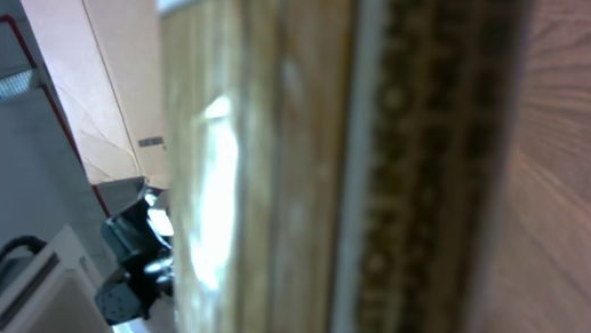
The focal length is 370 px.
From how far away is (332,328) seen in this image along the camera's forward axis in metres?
0.06

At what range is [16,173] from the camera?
3.05 m

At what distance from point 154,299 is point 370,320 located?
20.15 inches

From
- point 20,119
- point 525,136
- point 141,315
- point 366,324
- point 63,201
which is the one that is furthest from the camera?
point 63,201

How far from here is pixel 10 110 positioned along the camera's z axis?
291.5 centimetres

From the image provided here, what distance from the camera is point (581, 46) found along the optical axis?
241mm

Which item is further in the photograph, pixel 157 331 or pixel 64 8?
pixel 64 8

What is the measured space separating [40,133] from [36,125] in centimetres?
7.0

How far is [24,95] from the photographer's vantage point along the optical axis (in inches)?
114.14

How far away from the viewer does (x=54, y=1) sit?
80.7 cm

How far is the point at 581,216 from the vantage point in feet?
0.86

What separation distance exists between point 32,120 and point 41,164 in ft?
1.20

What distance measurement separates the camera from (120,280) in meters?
0.49

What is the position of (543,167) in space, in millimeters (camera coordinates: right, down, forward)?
(203, 1, 300)

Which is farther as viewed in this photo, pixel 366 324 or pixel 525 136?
pixel 525 136

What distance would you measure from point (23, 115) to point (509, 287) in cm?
354.5

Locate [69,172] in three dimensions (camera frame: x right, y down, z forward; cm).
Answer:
(-192.2, 5.0, 313.7)

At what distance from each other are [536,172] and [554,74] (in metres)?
0.08

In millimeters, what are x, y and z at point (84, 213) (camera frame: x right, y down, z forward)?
(-1873, 417, 3263)

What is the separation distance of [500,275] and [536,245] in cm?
9.6

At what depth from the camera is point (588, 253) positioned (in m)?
0.26

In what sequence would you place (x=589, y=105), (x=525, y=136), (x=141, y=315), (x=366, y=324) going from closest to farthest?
(x=366, y=324), (x=589, y=105), (x=525, y=136), (x=141, y=315)

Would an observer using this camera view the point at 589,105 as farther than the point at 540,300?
No
